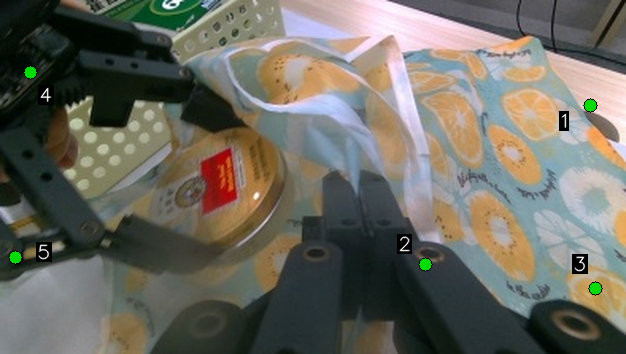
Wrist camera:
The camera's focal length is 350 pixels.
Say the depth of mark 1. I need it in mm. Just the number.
294
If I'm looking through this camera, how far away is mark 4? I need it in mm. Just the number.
134
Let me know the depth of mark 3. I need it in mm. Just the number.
177
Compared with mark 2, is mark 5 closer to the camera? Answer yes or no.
no
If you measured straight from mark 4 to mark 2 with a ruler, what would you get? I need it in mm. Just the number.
158
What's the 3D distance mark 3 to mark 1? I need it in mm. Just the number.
192
